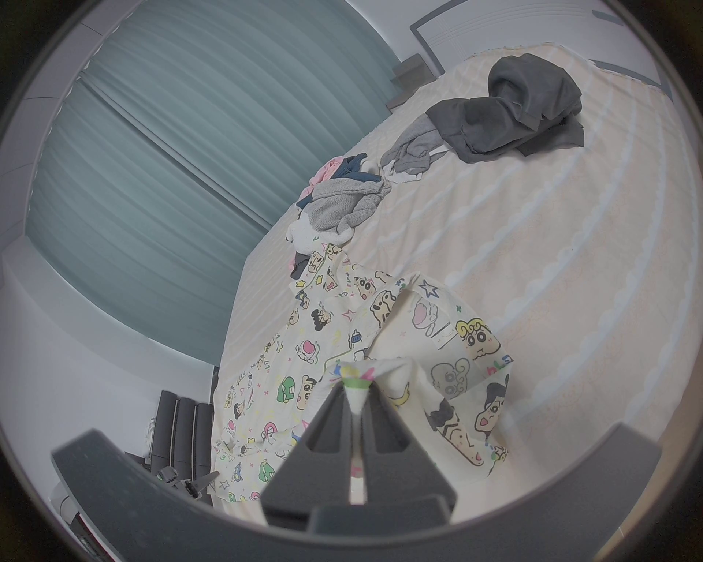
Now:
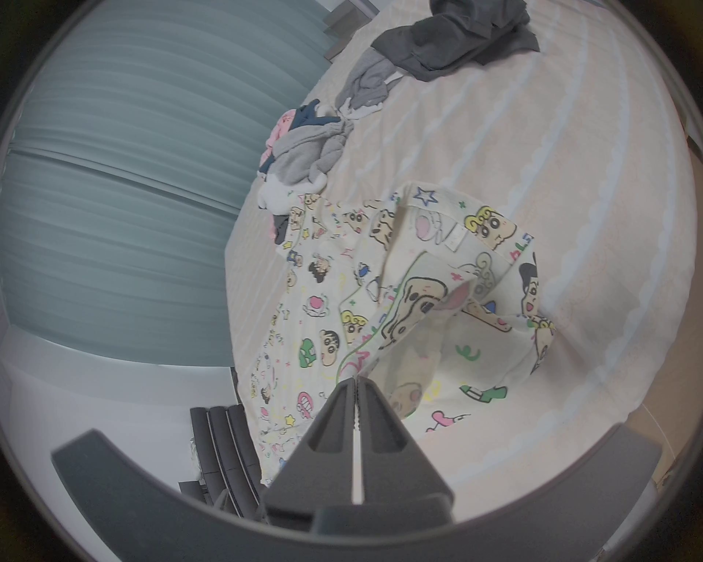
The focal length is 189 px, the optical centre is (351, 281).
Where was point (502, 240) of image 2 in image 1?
[484, 355]
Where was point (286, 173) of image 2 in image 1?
[318, 218]
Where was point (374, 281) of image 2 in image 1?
[361, 351]
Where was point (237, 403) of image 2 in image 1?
[209, 403]
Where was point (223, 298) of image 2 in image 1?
[230, 300]
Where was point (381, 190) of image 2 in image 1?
[395, 264]
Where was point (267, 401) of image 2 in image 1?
[237, 416]
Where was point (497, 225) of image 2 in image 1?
[482, 339]
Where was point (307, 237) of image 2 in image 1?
[319, 283]
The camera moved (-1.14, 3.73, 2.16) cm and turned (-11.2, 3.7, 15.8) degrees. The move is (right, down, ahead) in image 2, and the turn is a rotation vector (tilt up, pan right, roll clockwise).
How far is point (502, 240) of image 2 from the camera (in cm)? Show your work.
In image 1: (484, 355)
Lens distortion: too large to triangulate
Depth by eye ≈ 13.1 cm
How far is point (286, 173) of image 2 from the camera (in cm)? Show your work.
In image 1: (318, 218)
Lens distortion: too large to triangulate
Depth by eye ≈ 35.9 cm
